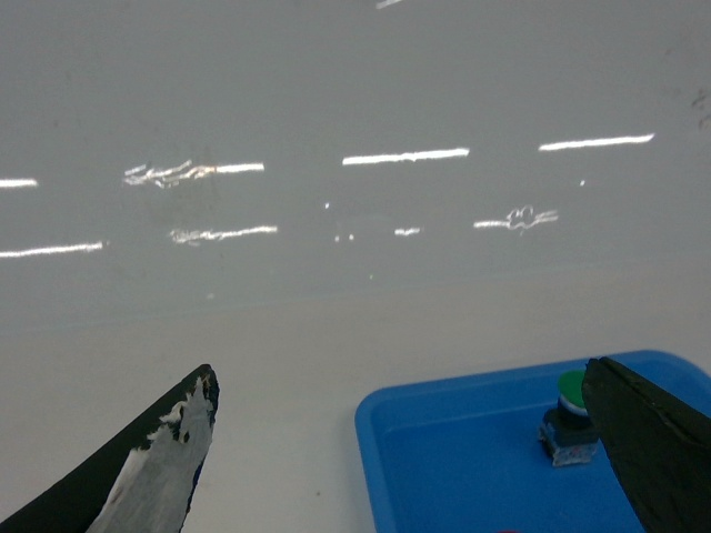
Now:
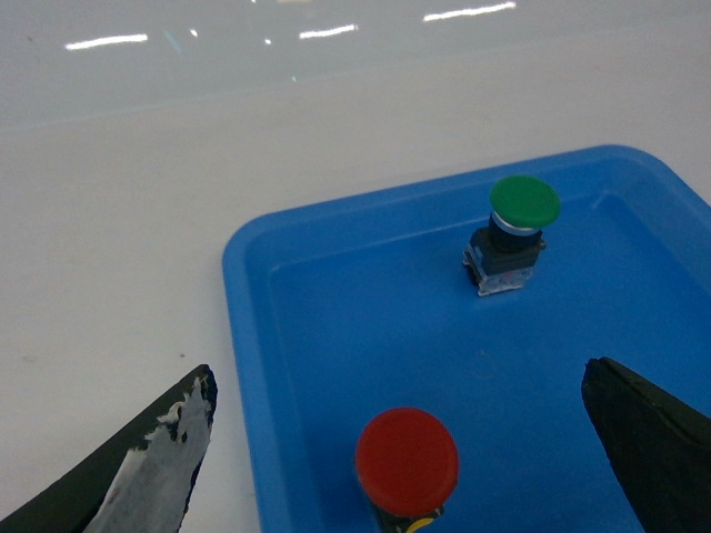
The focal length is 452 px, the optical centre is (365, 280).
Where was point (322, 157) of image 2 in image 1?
[419, 347]
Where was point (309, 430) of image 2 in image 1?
out of view
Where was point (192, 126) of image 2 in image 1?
[319, 318]
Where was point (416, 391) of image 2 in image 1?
out of view
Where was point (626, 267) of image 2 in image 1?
hidden
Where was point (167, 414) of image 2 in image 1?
on the gripper
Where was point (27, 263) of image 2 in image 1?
hidden
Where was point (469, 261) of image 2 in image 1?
[543, 436]
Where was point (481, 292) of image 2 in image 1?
[555, 463]
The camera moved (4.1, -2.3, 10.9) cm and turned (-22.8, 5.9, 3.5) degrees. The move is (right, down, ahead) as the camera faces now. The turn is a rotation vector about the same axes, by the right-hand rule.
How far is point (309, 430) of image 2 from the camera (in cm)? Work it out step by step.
Match in image 1: out of view, so can't triangulate
Depth by eye: about 24.0 cm
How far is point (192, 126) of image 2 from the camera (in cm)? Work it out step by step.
Match in image 1: (319, 318)
Lens distortion: small
Corrected for the turn = (319, 318) rotated by (22.8, -5.9, -3.5) degrees = (264, 137)
Parallax in x = 264 - 192 = 72 px
Pixels from centre = 264 - 365 = -101 px
Depth = (focal length * move right - pixels from centre * move ahead) / parallax = (452 * 4.1 - (-101) * 10.9) / 72 = (1853.2 - (-1100.9)) / 72 = 2954.1 / 72 = 41.0 cm
